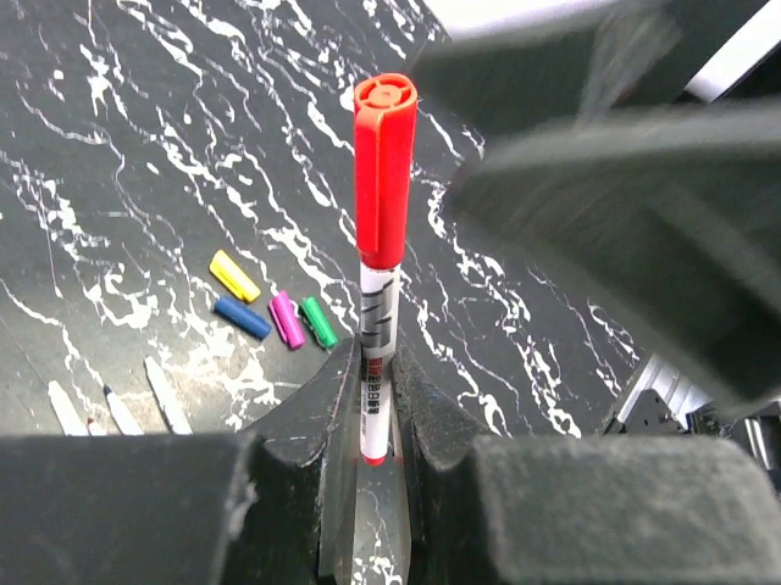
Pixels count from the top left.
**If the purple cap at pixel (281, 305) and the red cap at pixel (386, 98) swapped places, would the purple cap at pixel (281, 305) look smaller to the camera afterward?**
No.

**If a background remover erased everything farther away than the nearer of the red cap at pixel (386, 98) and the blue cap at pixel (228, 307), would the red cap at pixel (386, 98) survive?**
Yes.

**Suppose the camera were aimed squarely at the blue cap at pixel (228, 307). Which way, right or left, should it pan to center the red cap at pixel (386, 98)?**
Right.

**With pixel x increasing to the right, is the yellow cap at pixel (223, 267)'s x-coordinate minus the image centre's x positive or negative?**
Negative.

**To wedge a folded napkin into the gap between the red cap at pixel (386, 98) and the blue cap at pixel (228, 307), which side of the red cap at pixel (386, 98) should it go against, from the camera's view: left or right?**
Left.

